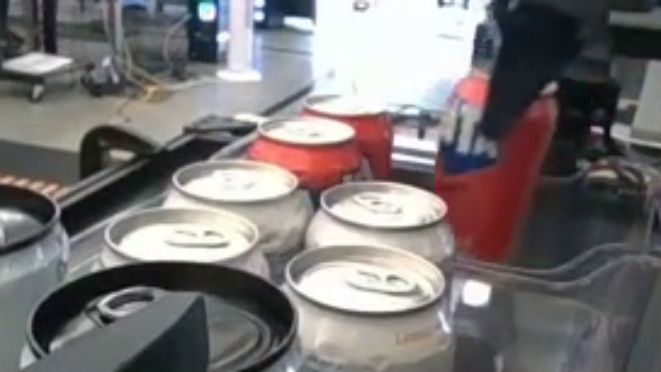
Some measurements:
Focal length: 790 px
Based on this photo, what's the distance between the spot at pixel column 346, row 1 and the spot at pixel column 292, row 71? In metres, please.
Answer: approx. 0.56 metres
Based on this photo, what's the distance between the spot at pixel column 613, row 358 and the spot at pixel column 523, row 205? In metres, please.
Answer: approx. 0.11 metres
Based on this photo, what's the distance between the spot at pixel column 61, row 127 and the spot at pixel column 623, row 52? In metres, please.
Answer: approx. 3.05 metres
